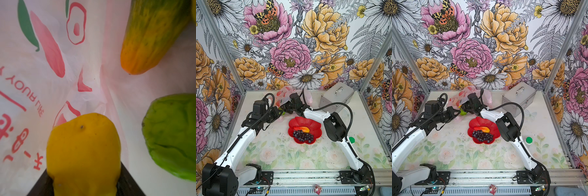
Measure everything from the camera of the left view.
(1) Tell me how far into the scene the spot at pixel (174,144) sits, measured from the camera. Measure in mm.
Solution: 82
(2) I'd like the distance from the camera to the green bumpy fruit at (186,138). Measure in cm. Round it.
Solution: 8
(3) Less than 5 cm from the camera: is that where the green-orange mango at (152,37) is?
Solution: no
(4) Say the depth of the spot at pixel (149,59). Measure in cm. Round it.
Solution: 11
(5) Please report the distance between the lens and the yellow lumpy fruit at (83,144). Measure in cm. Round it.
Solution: 7
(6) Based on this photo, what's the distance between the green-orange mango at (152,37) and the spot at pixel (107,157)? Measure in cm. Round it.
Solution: 9
